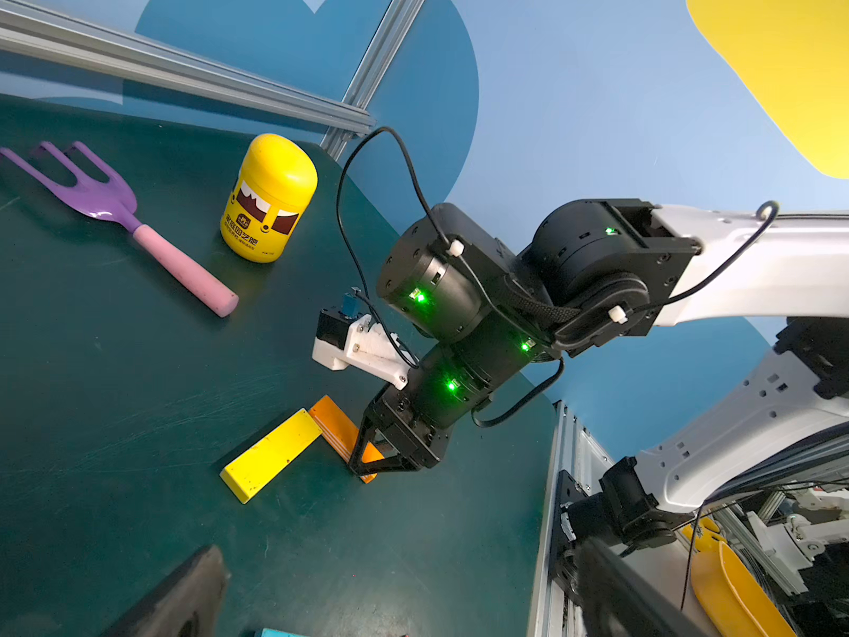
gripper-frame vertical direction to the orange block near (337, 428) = down
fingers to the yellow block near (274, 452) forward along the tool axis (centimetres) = 15
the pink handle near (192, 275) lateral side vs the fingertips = left
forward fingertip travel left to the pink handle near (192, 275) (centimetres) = 24
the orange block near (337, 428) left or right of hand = left
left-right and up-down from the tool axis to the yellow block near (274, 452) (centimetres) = 10 to the left; 11 down
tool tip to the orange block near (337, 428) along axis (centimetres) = 20
